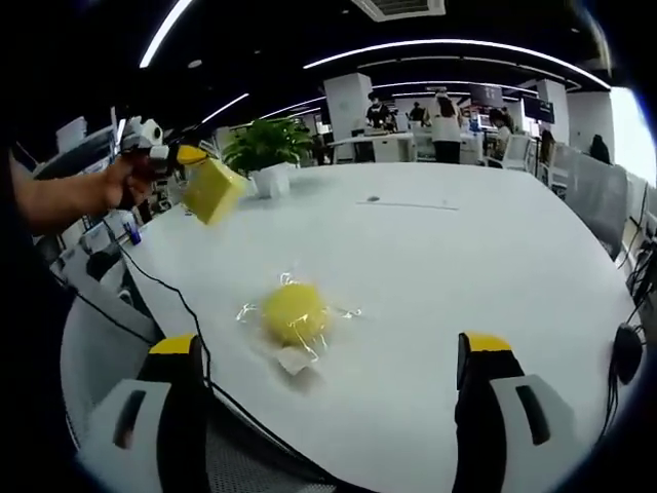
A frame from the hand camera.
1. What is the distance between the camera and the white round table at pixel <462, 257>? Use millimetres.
321 millimetres from the camera.
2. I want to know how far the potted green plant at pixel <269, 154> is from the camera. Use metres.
Approximately 0.757 metres.
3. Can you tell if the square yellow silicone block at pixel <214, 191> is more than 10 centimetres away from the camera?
Yes.
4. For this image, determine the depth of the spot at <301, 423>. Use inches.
Depth: 6.0 inches.
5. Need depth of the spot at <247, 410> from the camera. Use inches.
Somewhere near 6.6 inches.
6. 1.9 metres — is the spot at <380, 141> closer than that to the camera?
No.
